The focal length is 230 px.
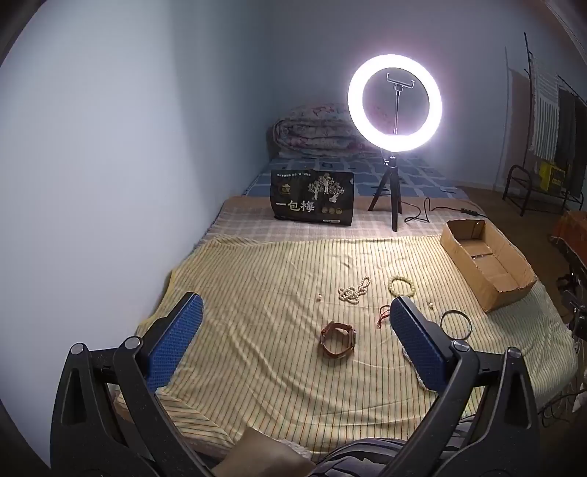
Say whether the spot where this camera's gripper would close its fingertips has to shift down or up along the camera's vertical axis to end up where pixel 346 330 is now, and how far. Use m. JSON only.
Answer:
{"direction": "down", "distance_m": 0.125}

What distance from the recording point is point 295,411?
23.7cm

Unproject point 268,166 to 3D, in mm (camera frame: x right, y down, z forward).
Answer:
(-146, -367, 1239)

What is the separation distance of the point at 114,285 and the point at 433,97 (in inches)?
32.05

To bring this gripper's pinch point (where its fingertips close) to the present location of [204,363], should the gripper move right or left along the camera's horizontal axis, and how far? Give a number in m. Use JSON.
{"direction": "left", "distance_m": 0.144}

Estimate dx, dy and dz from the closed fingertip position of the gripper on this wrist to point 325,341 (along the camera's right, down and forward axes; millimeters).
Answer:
(52, 144, 204)

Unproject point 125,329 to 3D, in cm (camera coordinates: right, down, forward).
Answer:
(-31.9, 18.6, 31.0)

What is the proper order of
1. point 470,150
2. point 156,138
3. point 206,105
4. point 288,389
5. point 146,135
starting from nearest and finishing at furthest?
point 288,389
point 146,135
point 156,138
point 206,105
point 470,150

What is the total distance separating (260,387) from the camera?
0.270 metres

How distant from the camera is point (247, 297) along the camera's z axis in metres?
0.420

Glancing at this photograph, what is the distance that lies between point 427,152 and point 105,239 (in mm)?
2129

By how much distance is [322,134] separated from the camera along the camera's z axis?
123.9 cm

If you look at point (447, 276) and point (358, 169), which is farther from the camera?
point (358, 169)

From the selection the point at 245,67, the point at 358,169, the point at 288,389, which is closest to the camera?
the point at 288,389

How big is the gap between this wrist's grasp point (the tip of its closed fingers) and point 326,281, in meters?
0.331

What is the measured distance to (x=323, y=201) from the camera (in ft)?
2.010

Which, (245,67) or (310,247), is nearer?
(310,247)

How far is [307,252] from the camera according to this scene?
1.733 feet

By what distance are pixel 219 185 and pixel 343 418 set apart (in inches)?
28.58

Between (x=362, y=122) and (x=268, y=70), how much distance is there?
1.119m

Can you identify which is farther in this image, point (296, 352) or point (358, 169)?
point (358, 169)

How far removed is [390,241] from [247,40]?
3.678ft

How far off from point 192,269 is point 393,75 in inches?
26.41

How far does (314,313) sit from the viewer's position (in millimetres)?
383

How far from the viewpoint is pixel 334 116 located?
1158 mm

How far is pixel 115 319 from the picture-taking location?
291mm

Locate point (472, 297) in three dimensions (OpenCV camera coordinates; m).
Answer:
(0.376, 0.139, 0.350)
